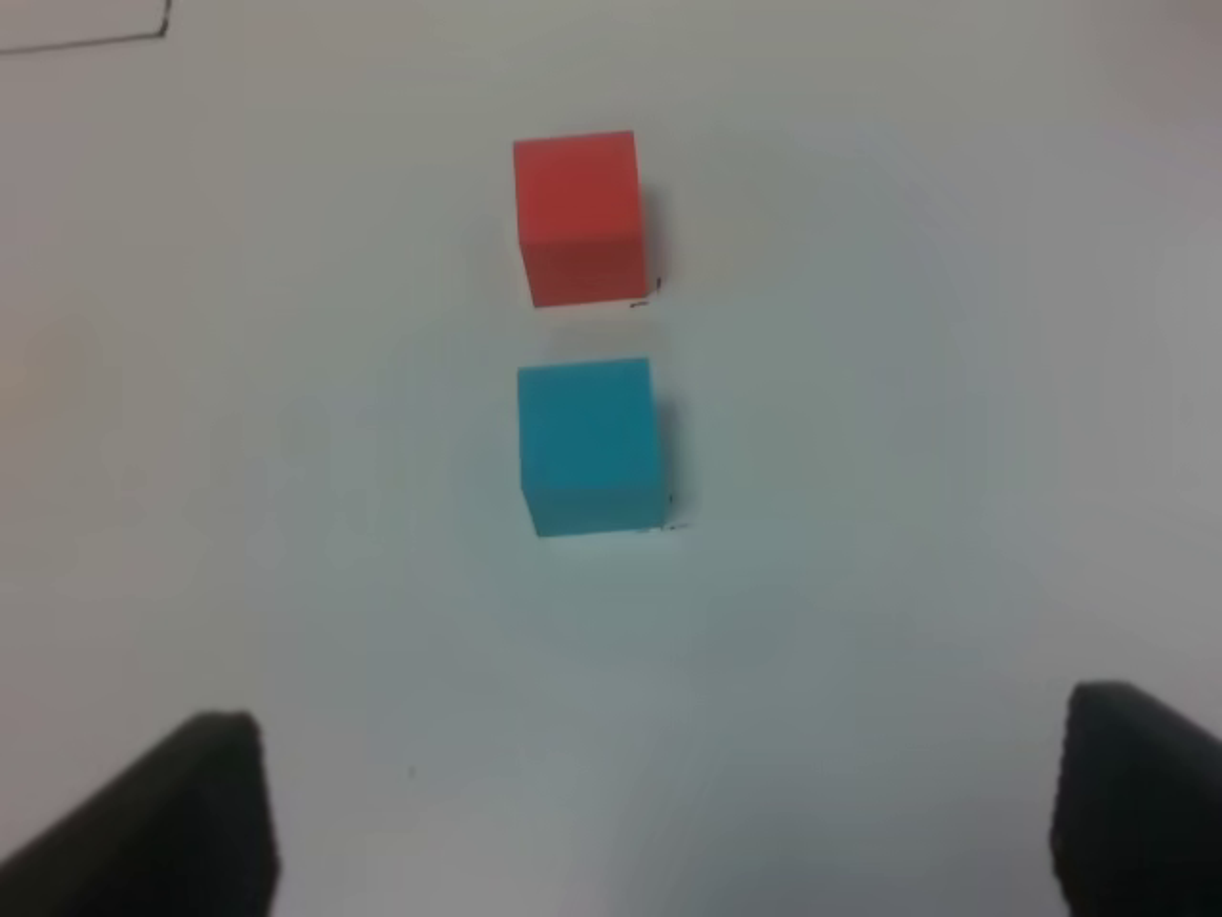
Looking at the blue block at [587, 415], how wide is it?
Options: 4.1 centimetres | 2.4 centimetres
4.1 centimetres
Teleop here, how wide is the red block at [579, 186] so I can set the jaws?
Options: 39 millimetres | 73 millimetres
39 millimetres
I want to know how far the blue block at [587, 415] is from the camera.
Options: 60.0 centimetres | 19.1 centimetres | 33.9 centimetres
33.9 centimetres
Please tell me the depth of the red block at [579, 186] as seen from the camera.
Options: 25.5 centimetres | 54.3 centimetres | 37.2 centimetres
37.2 centimetres
